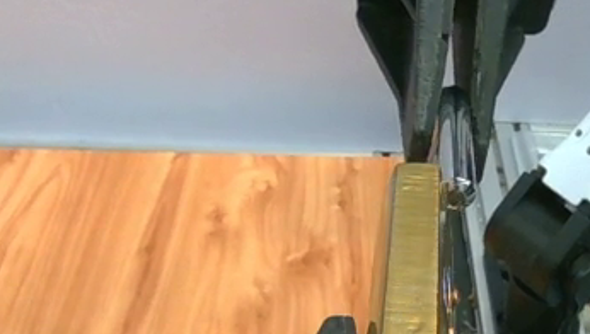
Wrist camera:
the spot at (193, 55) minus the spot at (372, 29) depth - 0.595 metres.
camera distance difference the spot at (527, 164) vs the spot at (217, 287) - 0.128 metres.
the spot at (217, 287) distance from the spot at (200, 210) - 0.104 metres.
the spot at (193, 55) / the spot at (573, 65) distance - 0.409 metres.
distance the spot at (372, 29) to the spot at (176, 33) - 0.606 metres.
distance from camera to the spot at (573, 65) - 0.787 metres.
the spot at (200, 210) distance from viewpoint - 0.727 metres.
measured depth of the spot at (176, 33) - 0.806 metres.
